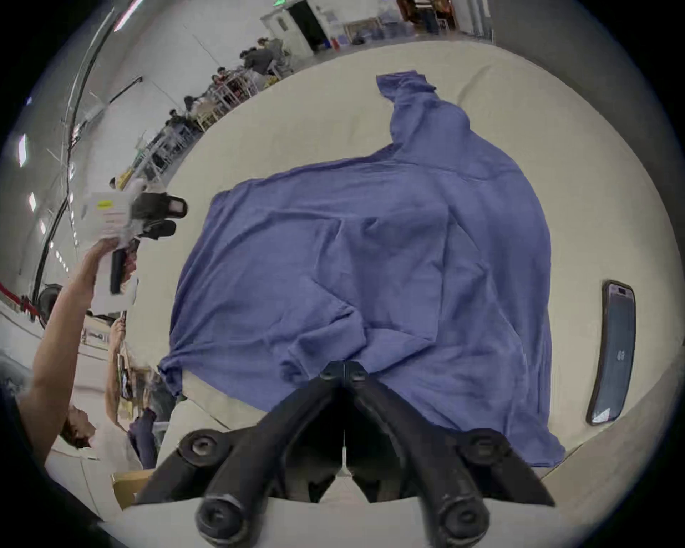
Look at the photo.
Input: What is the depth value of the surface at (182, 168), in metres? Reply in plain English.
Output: Roughly 0.849 metres.
